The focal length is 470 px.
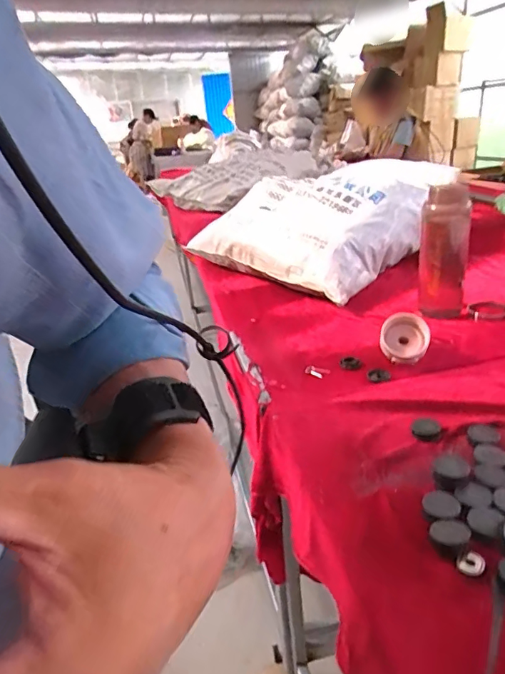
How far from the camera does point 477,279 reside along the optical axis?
102.1 centimetres

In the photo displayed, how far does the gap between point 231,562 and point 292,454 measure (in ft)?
2.762

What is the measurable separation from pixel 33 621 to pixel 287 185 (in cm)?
110.3

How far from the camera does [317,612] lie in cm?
95.6

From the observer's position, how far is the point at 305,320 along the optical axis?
902mm

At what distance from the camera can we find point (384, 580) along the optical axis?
1.284ft

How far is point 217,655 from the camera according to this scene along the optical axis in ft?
3.517

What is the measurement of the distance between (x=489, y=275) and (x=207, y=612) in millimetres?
1044

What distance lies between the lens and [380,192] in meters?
1.055

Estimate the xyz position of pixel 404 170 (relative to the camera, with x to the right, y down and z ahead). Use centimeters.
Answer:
(46.7, -51.1, 143.8)

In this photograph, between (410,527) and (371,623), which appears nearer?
(371,623)

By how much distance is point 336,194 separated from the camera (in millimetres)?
1068

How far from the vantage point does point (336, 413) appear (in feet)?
2.006

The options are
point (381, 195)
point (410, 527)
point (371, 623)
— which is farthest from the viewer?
point (381, 195)

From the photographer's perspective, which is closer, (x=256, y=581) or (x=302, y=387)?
(x=302, y=387)

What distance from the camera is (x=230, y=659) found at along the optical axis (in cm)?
106.1

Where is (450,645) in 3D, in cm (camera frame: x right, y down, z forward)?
(14.4, 22.5, 34.2)

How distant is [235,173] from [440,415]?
71.49 inches

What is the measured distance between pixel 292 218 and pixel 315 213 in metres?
0.054

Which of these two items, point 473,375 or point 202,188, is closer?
point 473,375

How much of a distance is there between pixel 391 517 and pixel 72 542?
376mm

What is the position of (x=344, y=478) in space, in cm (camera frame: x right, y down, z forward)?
(9.7, 15.0, 49.9)

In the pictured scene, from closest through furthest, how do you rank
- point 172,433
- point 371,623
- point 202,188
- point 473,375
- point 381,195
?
1. point 172,433
2. point 371,623
3. point 473,375
4. point 381,195
5. point 202,188
